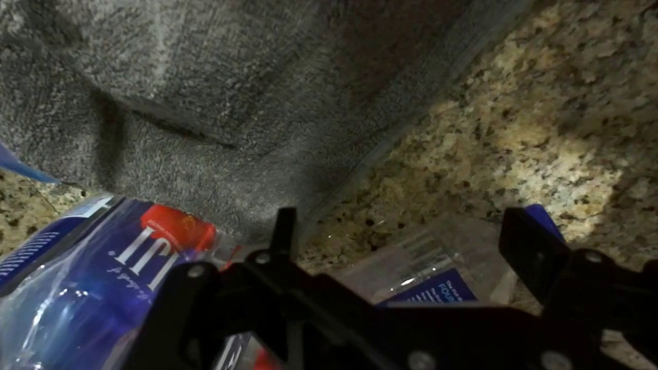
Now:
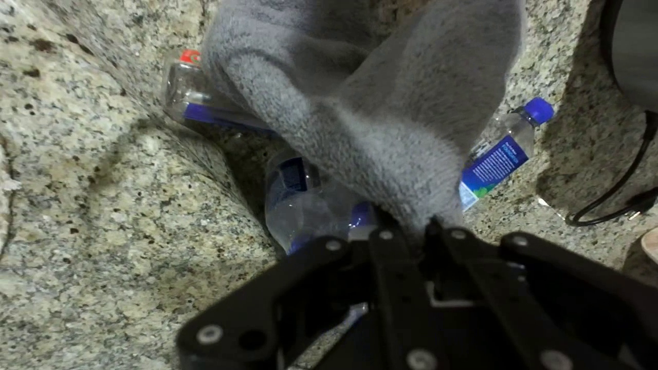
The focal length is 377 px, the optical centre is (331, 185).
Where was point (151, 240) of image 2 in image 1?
out of view
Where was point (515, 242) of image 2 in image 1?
on the gripper
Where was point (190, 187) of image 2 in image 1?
out of view
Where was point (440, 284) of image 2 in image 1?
on the gripper
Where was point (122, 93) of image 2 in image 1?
out of view
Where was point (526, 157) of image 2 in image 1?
hidden
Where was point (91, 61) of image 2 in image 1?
out of view
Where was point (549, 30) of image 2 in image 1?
[588, 79]
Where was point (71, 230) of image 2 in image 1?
out of view
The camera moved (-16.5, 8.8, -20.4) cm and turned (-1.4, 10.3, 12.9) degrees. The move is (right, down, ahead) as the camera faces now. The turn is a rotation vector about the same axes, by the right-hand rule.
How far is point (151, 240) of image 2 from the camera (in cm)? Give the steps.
Match in image 1: out of view, so can't triangulate
Depth ≈ 37.5 cm
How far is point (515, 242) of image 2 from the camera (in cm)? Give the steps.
Match in image 1: it moves with the camera, so can't triangulate
Depth ≈ 12.3 cm
